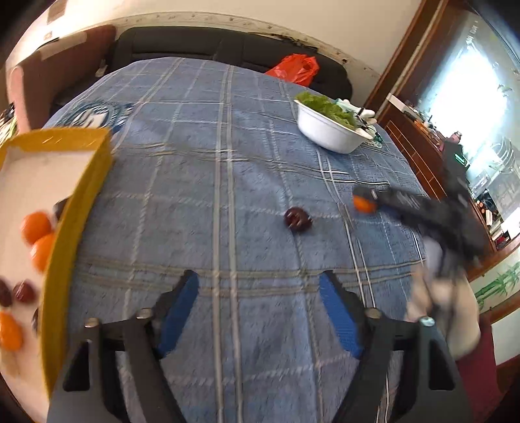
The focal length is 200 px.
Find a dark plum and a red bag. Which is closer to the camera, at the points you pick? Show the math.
Dark plum: at (297, 220), depth ≈ 19.3 cm
Red bag: at (292, 70), depth ≈ 80.5 cm
Comparison: 19.3 < 80.5
Closer: dark plum
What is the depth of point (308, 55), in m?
1.05
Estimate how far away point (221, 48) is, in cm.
94.5
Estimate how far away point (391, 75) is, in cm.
99.7
